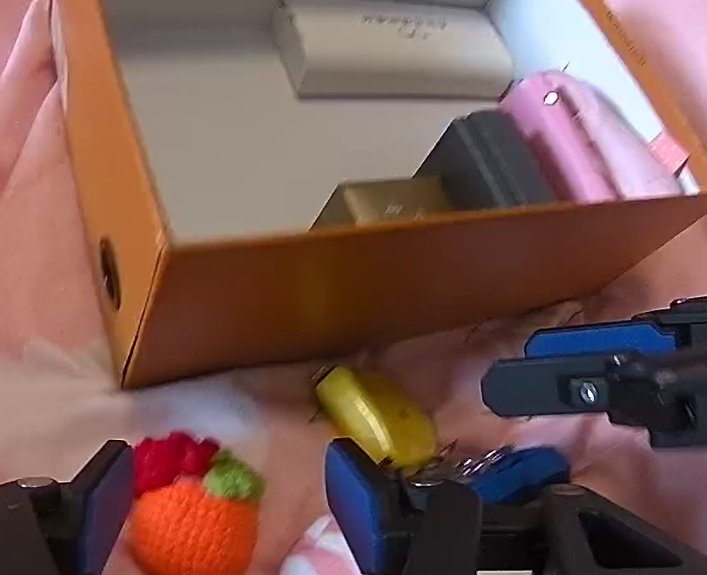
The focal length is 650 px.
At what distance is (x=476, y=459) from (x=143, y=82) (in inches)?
9.87

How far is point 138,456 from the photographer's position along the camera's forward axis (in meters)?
0.195

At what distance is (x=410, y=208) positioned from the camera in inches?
11.57

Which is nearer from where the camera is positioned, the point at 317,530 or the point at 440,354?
the point at 317,530

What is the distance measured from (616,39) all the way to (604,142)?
7.0cm

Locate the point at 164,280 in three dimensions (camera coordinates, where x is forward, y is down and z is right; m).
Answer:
(0.168, -0.002, -0.050)

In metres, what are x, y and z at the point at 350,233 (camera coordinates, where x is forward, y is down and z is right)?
(0.182, -0.015, -0.001)

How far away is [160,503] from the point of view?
0.188 meters

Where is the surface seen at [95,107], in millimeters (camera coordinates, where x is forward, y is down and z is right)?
(203, -62, -86)

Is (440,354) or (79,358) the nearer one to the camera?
(79,358)

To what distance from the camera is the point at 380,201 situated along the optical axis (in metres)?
0.289

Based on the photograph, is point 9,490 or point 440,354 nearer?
point 9,490

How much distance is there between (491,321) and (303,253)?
0.588 ft

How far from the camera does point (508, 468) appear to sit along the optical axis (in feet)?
0.813

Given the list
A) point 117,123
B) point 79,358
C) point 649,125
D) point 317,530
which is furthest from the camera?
point 649,125

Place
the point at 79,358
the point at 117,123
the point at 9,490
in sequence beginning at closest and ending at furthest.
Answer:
the point at 9,490, the point at 117,123, the point at 79,358

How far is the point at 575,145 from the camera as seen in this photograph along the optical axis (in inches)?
12.56

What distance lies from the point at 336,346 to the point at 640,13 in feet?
1.312

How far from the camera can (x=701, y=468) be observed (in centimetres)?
27.7

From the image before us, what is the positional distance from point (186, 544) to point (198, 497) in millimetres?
16

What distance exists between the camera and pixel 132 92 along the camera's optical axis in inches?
12.42

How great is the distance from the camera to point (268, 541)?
0.698ft

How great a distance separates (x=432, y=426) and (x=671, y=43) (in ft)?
1.215
